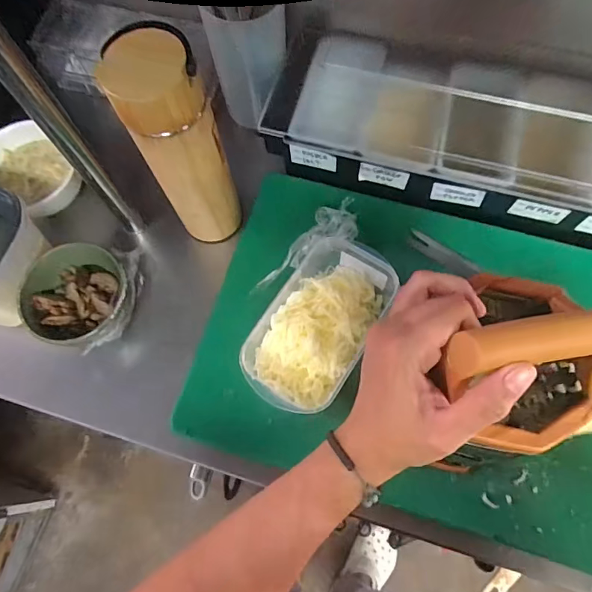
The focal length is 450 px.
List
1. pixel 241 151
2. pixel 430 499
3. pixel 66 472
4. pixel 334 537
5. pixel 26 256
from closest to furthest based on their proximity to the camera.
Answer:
pixel 430 499 → pixel 26 256 → pixel 241 151 → pixel 334 537 → pixel 66 472

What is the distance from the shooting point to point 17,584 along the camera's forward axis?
1.202 meters

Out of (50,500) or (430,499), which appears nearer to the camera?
(430,499)

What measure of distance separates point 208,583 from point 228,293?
0.278 m

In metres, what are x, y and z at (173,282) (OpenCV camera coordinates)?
(-0.165, -0.018, 0.602)

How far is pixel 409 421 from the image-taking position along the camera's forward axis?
243 millimetres

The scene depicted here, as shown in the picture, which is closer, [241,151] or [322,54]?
[322,54]

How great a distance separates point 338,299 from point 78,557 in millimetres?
1284

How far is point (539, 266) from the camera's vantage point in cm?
47.4

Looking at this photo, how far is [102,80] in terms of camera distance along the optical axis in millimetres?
312

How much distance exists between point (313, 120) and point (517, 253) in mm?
256

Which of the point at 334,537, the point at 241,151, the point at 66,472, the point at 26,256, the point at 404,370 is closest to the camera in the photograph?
the point at 404,370

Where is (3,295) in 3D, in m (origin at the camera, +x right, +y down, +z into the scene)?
(-0.286, 0.000, 0.438)

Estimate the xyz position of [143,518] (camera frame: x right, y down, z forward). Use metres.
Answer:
(-0.423, 0.615, 1.241)

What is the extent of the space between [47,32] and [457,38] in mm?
488

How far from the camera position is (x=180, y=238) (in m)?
0.595

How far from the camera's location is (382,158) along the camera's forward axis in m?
0.441

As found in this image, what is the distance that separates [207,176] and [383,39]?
0.246 metres

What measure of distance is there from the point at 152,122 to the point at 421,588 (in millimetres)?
1292

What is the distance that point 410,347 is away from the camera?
24.6 centimetres

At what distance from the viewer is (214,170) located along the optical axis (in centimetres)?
40.8

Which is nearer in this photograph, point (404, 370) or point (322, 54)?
point (404, 370)

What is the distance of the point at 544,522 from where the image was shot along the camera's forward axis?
1.269 ft
